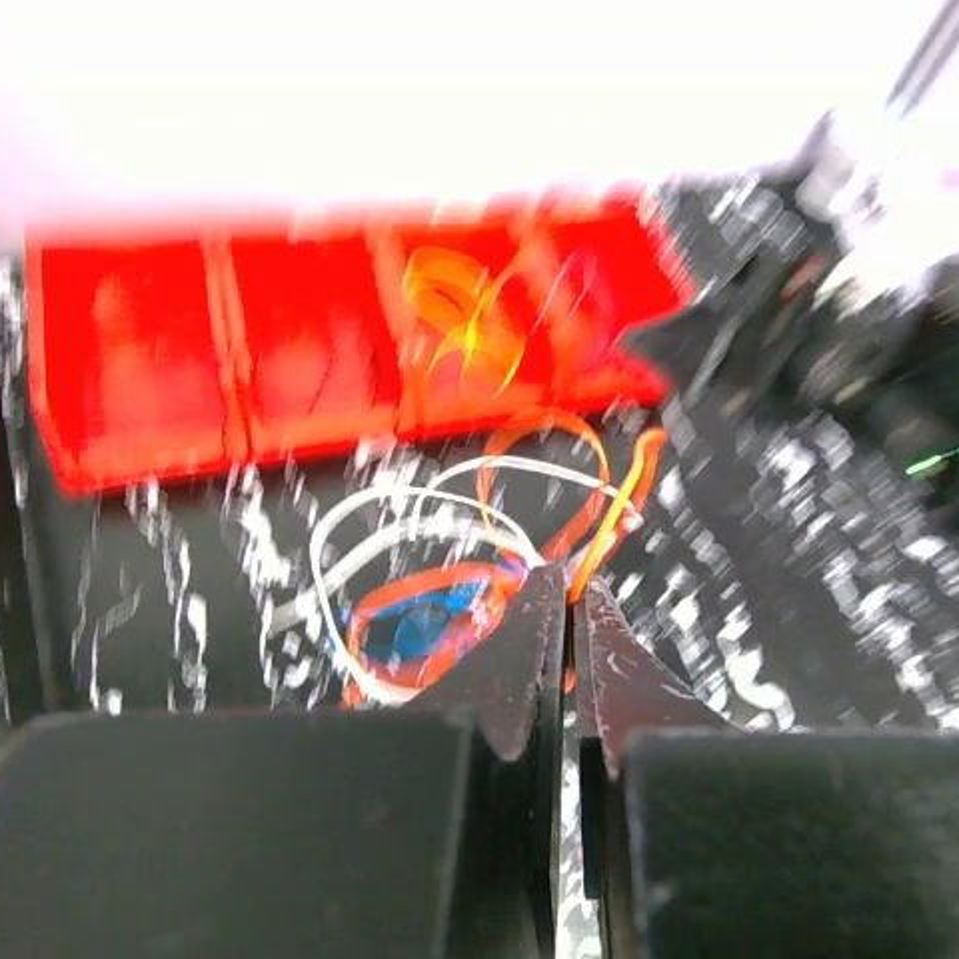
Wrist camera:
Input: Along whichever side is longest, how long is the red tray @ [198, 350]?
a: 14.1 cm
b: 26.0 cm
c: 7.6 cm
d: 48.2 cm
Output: d
